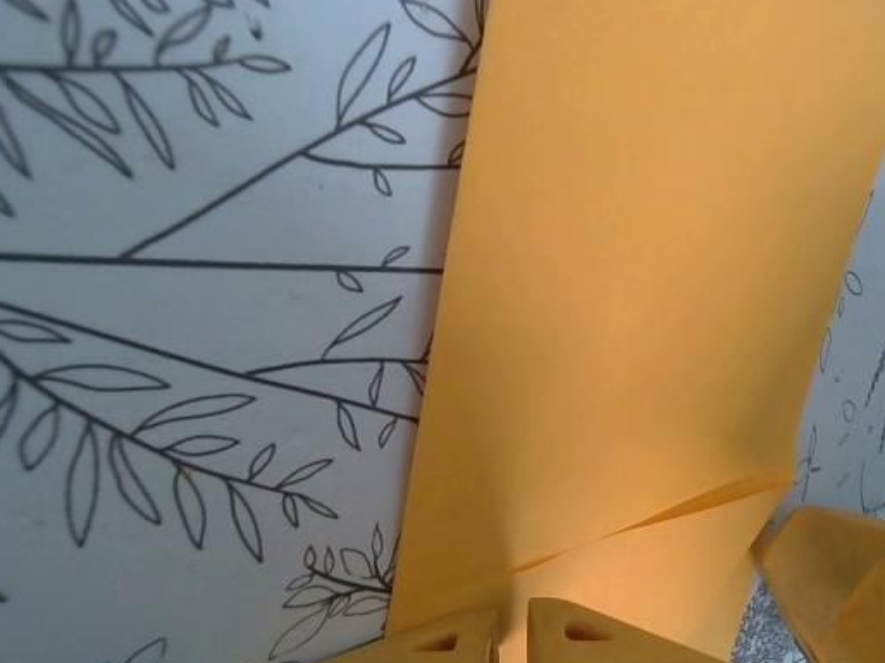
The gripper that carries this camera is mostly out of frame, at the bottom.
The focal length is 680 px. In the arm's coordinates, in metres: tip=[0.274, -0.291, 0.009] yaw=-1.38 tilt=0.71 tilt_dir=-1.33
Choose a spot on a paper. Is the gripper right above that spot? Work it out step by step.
Paper: pixel (680, 133)
Where the gripper would land: (502, 629)
Gap right in the picture: about 0.030 m
Gap up in the picture: about 0.064 m
Picture right, in the arm's axes = (cos(yaw), sin(yaw)) = (cos(-1.38), sin(-1.38)) = (0.190, -0.982)
Picture up, in the arm's axes = (-sin(yaw), cos(yaw)) = (0.982, 0.190)
Move = gap right * picture right + gap up * picture up = 0.030 * (0.190, -0.982) + 0.064 * (0.982, 0.190) = (0.069, -0.017) m
New position = tip + move = (0.274, -0.291) + (0.069, -0.017) = (0.343, -0.308) m
Distance to move = sqrt(0.069^2 + (-0.017)^2) = 0.071 m
Lined up (within 0.02 m)? 0.071 >= 0.02, so no
